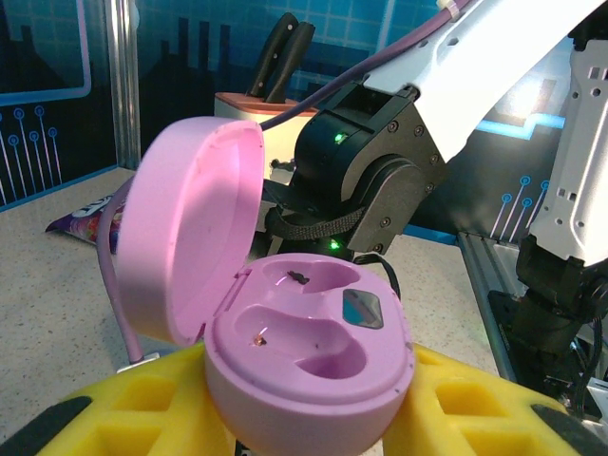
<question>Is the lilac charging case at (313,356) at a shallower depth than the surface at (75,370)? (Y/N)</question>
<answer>Y</answer>
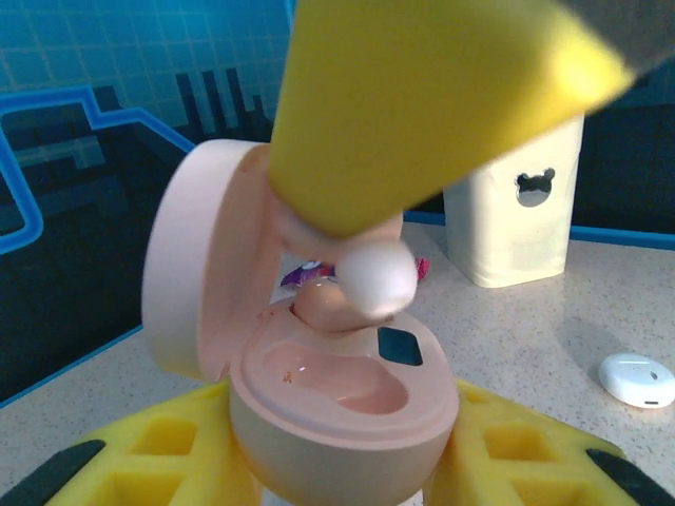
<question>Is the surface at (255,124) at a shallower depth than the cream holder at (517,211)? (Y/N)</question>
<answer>N</answer>
